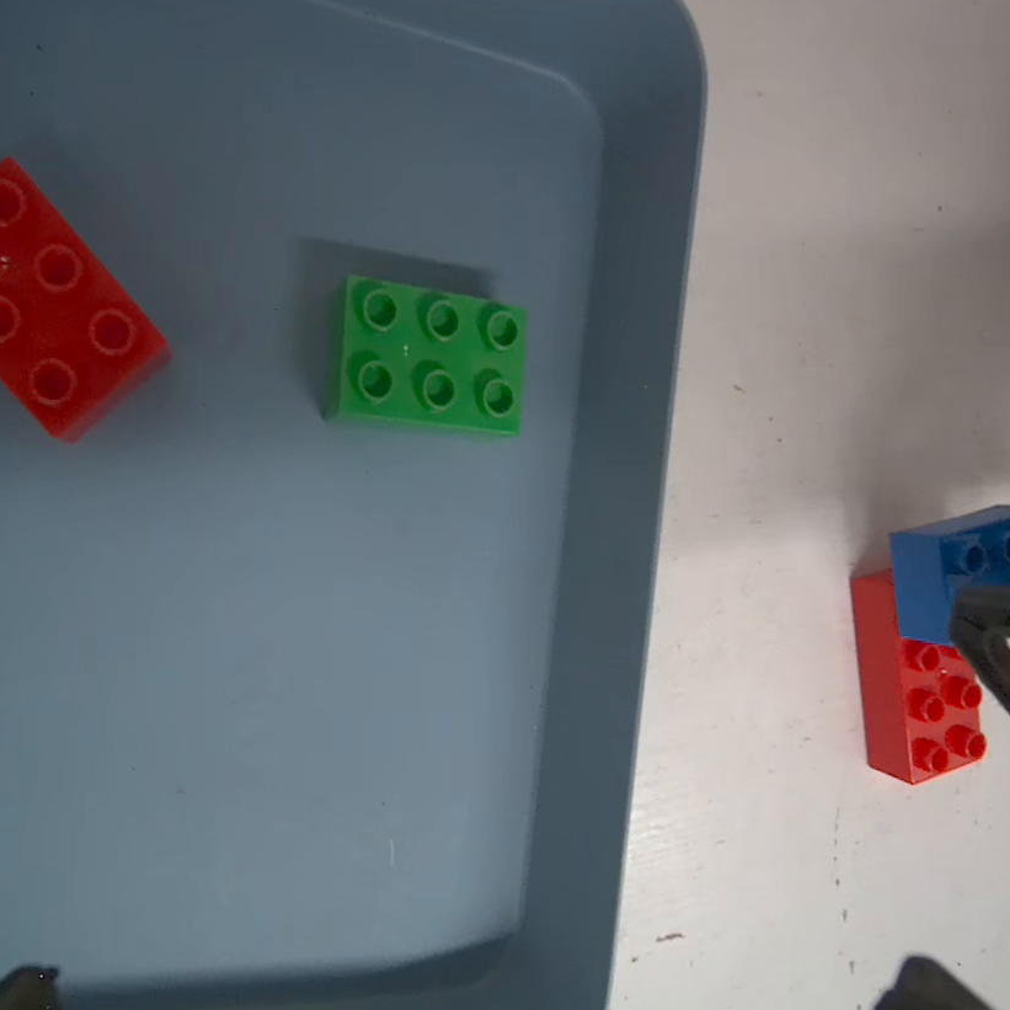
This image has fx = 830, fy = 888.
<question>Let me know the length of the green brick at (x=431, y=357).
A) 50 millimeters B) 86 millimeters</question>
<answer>A) 50 millimeters</answer>
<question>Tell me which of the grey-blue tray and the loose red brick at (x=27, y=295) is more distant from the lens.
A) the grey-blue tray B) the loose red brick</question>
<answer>A) the grey-blue tray</answer>
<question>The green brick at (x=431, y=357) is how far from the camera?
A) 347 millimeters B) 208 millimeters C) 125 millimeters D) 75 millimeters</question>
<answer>B) 208 millimeters</answer>
